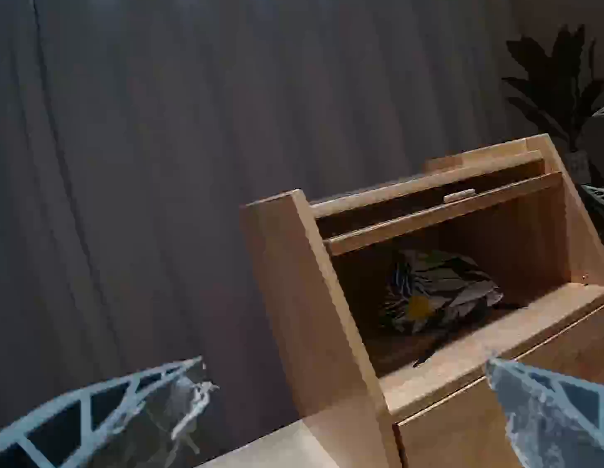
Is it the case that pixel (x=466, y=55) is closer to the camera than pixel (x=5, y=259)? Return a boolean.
false
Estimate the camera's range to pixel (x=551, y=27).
That's 1.58 m.
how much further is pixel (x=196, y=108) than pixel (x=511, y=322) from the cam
0.73 m behind.
